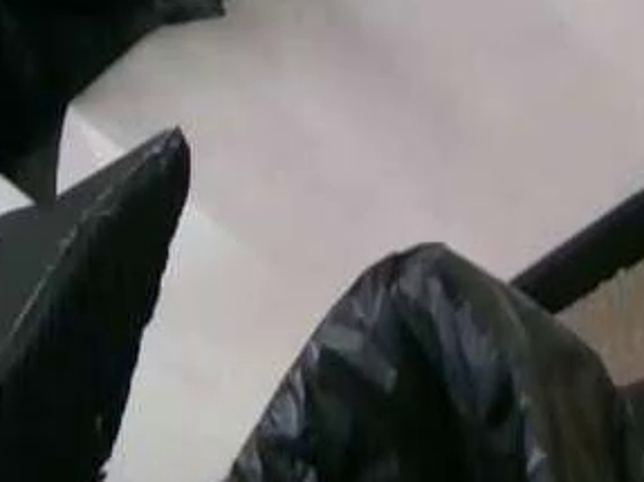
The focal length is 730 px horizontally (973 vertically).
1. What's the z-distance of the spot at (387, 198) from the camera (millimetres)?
Somewhere near 617 mm.
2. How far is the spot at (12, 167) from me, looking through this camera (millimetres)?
About 526 mm.
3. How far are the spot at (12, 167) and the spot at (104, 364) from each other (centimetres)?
Somewhere around 46.4 cm.
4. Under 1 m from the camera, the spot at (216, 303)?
Yep
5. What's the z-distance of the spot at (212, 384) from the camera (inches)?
Looks like 31.2 in.
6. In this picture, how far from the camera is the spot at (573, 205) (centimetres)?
I'd estimate 59.6 cm.
